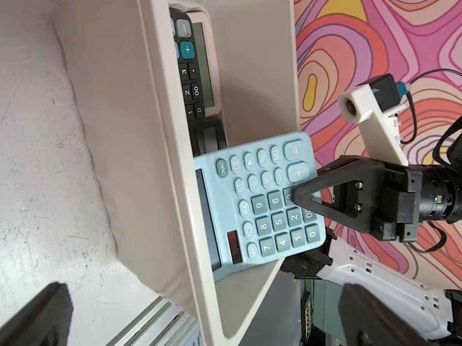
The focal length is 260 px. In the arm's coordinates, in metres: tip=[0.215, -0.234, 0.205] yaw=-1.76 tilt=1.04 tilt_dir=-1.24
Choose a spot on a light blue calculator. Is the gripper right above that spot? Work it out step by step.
Light blue calculator: at (260, 229)
Going straight down, the gripper lands at: (13, 218)
Offset right in the picture: about 0.170 m
Offset up in the picture: about -0.030 m
Picture right, in the arm's axes = (cos(yaw), sin(yaw)) = (cos(-1.76), sin(-1.76)) = (-0.188, -0.982)
Picture up, in the arm's axes = (-sin(yaw), cos(yaw)) = (0.982, -0.188)
Move = offset right * picture right + offset up * picture up = 0.170 * (-0.188, -0.982) + (-0.030) * (0.982, -0.188) = (-0.061, -0.161) m
Target = tip + move = (0.215, -0.234) + (-0.061, -0.161) = (0.154, -0.395) m
Distance to move = sqrt((-0.061)^2 + (-0.161)^2) = 0.172 m
Lined up (within 0.02 m)? 0.172 >= 0.02, so no
